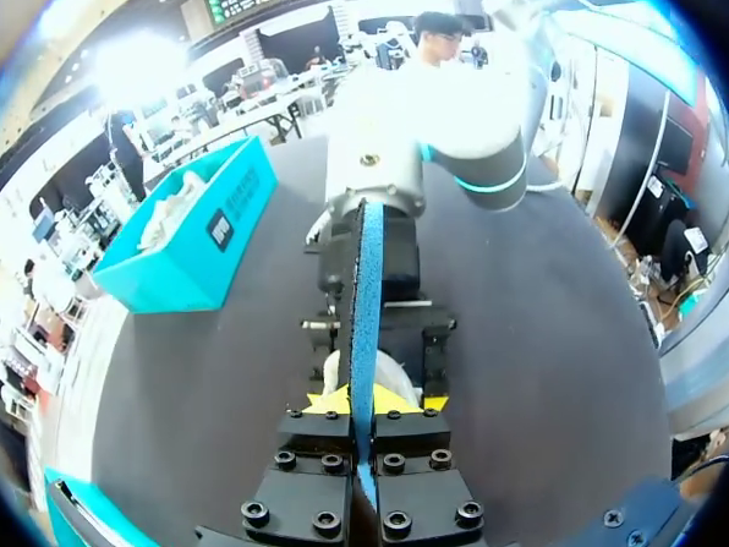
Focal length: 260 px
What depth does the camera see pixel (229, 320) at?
33.7 cm
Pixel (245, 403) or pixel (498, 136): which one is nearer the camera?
pixel (498, 136)
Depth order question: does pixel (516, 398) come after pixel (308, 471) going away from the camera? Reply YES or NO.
YES
